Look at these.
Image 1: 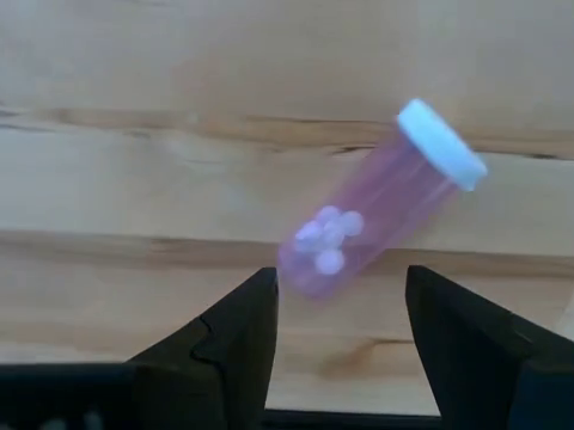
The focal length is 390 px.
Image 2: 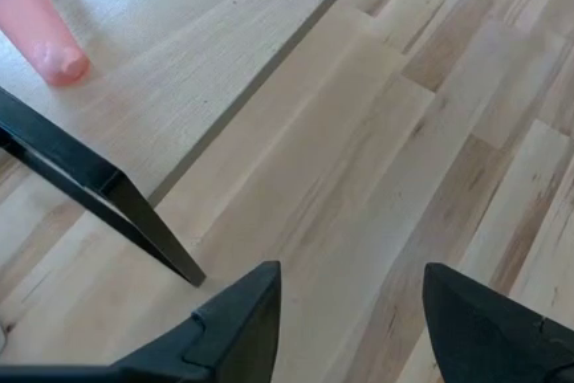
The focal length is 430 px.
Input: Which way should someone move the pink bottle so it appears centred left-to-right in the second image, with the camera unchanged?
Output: Right
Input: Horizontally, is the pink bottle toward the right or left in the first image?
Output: Right
